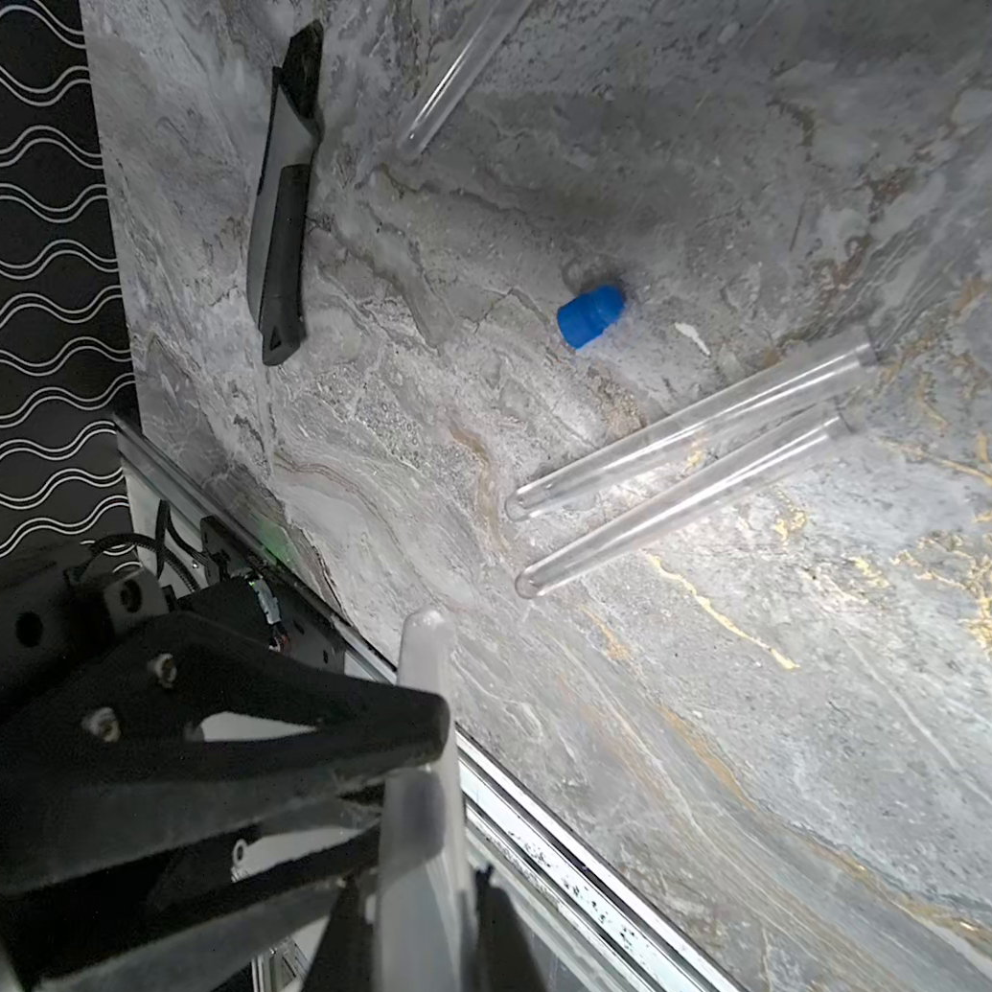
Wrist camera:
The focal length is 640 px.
Operator: If paper is unrolled rightward across the image from beyond both, which of the tube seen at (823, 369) or the blue stopper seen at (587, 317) vanishes under it second?
Robot: the tube
Operator: Nudging the tube so it sits nearer the image's vertical centre line means moving it which way, left or right?
Robot: left
